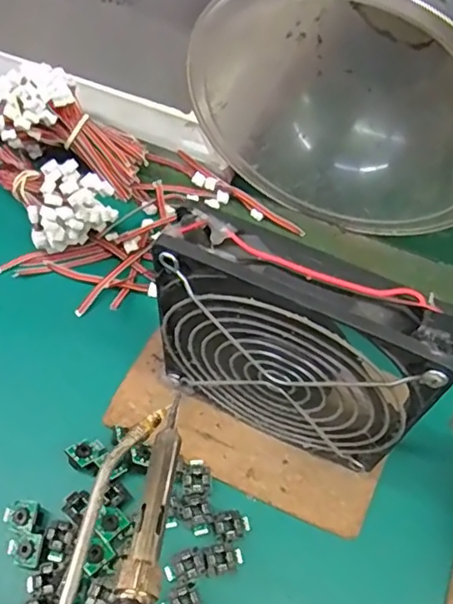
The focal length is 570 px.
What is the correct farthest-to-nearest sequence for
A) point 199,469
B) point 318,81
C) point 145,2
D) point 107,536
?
point 145,2, point 318,81, point 199,469, point 107,536

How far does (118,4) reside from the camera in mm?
517

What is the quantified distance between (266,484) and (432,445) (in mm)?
92

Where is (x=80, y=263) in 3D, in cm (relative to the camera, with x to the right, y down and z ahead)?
(-9.1, -2.3, 35.8)

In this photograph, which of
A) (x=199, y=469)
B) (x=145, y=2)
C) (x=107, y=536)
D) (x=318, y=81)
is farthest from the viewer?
(x=145, y=2)

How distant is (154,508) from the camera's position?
0.16m

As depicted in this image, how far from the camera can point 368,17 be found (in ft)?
1.10

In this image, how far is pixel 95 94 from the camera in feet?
1.38

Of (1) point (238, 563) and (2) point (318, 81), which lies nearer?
(1) point (238, 563)

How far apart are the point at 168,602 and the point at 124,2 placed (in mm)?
482

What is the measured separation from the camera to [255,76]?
346 mm

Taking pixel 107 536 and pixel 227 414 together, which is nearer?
pixel 107 536

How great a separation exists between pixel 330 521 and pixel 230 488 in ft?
0.17

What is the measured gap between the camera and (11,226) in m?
0.37

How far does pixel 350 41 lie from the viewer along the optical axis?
14.38 inches

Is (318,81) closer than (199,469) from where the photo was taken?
No

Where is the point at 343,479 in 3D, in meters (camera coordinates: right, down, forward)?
(0.061, 0.092, 0.289)

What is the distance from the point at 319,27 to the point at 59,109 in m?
0.16

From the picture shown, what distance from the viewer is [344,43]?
36.5 cm

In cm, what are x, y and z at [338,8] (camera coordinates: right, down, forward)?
(6.5, -16.9, 35.1)

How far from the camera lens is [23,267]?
0.35 meters

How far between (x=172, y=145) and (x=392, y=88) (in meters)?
0.15

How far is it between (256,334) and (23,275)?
18.3 cm
